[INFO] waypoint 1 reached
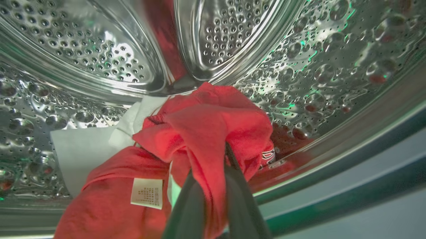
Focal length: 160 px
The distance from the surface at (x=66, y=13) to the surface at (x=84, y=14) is 2 centimeters.
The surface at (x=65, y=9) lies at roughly 20 centimeters from the camera.
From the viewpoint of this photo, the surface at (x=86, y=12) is 21 centimeters away.
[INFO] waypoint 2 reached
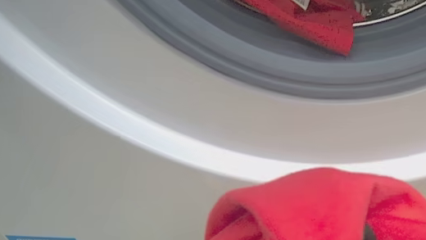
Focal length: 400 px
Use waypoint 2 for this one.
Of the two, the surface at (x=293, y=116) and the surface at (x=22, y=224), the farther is the surface at (x=22, y=224).
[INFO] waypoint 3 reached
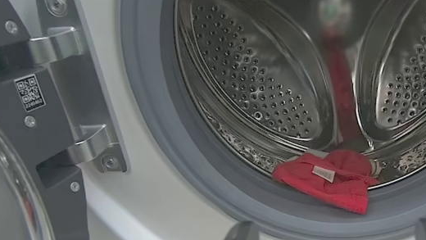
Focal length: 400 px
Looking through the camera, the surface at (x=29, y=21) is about 30 centimeters away.
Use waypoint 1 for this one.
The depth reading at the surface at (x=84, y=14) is 21 centimeters.
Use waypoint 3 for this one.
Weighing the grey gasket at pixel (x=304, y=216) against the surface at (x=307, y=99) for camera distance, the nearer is the grey gasket at pixel (x=304, y=216).
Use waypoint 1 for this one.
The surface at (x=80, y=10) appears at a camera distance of 21 centimeters.
